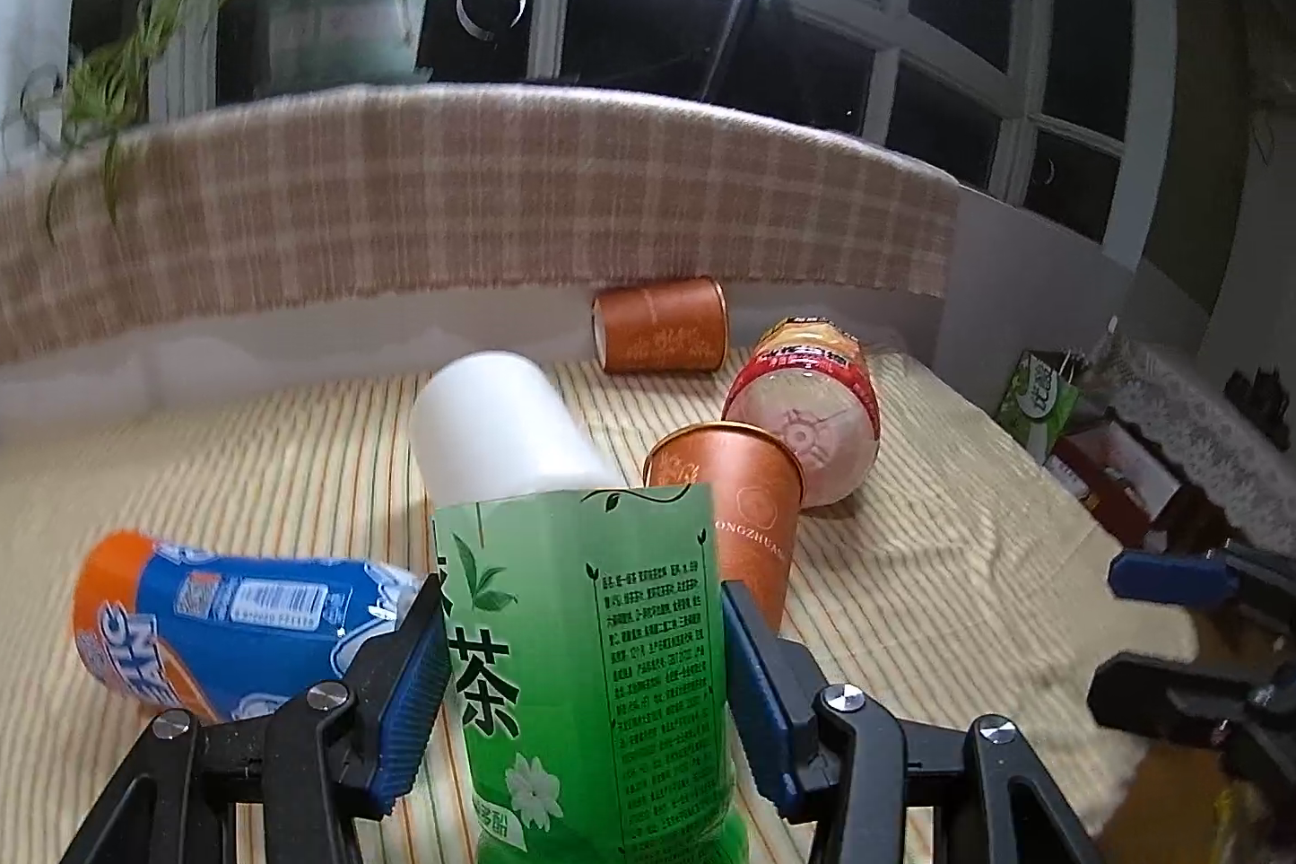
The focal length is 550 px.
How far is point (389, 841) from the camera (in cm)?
13.6
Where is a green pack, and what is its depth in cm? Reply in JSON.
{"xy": [580, 605], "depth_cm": 8.7}
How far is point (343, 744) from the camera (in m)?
0.071
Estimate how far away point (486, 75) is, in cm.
86.9
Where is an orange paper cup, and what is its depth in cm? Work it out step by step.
Pixel: (665, 326)
Opposite edges: (593, 327), (726, 323)
Apparent span = sqrt((726 - 593)**2 + (327 - 323)**2) = 133 px
Real span ~ 9.2 cm
Depth = focal length * real span / apparent span = 550 * 9.2 / 133 = 38.0 cm
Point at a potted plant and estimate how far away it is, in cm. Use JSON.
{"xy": [352, 21], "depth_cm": 28.5}
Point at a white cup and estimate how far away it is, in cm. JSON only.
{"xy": [491, 431], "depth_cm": 20.8}
